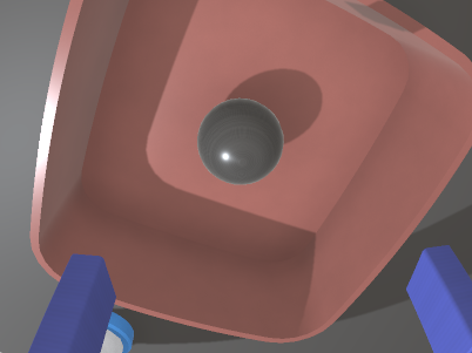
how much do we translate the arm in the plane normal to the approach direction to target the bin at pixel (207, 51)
Left 2.6 cm and up 2.6 cm.
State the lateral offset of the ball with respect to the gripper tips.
Left 0.5 cm.
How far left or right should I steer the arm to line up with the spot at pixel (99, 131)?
Left 11.0 cm.
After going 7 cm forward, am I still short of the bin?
Yes.
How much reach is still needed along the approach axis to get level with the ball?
11.9 cm.
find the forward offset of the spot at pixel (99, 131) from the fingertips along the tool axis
17.1 cm.
